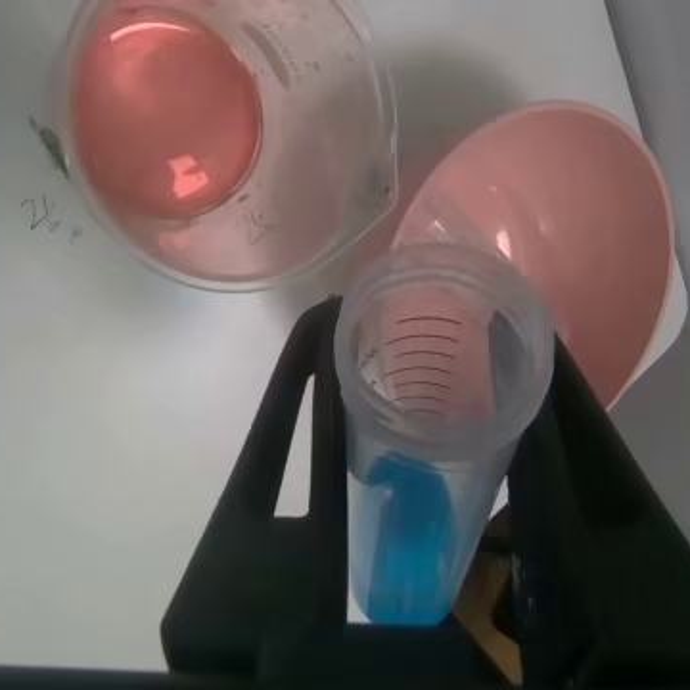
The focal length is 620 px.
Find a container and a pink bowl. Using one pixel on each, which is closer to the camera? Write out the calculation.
Container: at (217, 133), depth ≈ 23.7 cm
Pink bowl: at (566, 219), depth ≈ 28.8 cm
Comparison: 23.7 < 28.8
Closer to the camera: container
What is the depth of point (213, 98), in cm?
23.2
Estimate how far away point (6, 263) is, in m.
0.221
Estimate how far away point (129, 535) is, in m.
0.277
